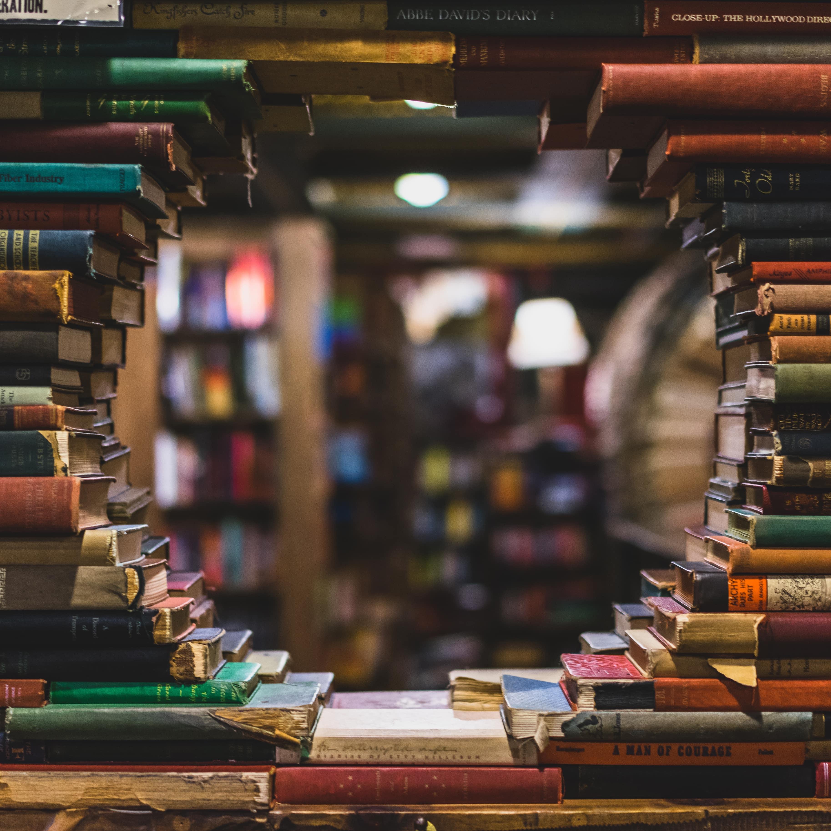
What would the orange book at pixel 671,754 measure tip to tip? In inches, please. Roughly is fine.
It's 8 inches long.
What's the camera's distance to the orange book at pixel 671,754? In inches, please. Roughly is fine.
31 inches from the camera.
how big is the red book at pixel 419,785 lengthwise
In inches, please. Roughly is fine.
Best guess, 9 inches.
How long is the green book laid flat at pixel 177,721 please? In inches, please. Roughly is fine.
About 10 inches.
